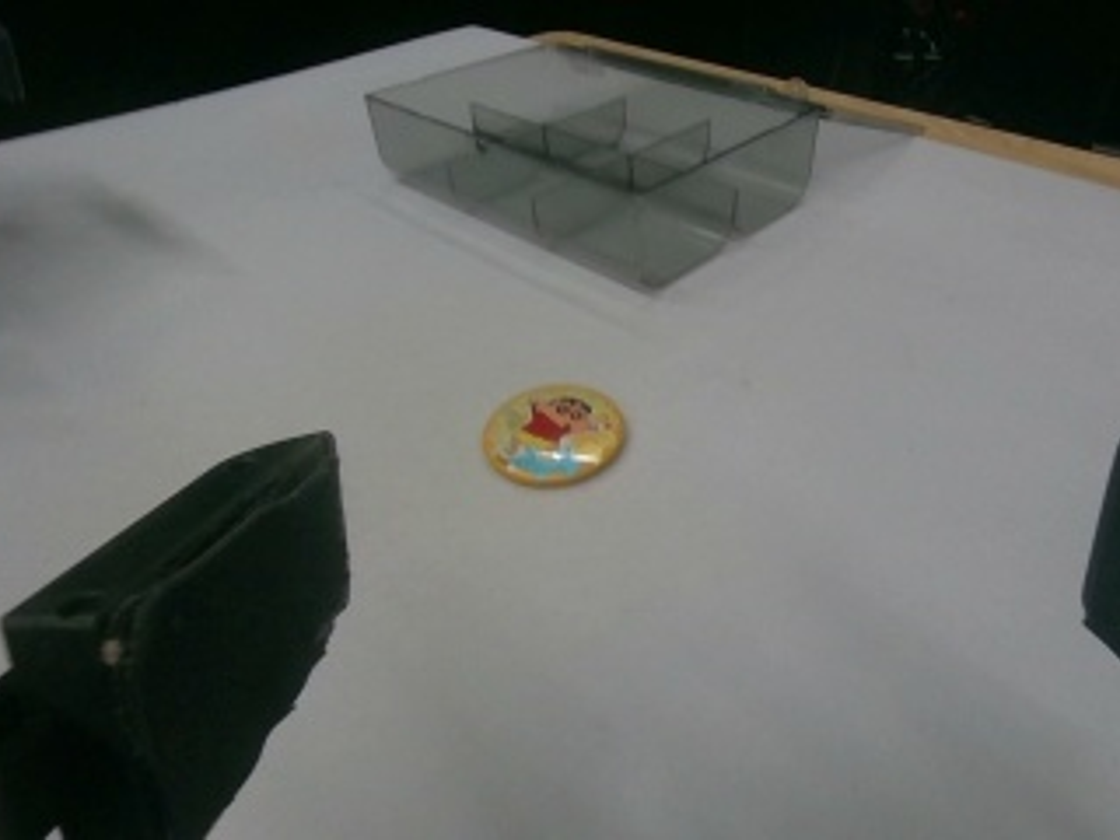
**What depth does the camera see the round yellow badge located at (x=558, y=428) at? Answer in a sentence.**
It's 237 mm away.

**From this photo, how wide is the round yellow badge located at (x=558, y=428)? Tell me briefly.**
Looks like 44 mm.

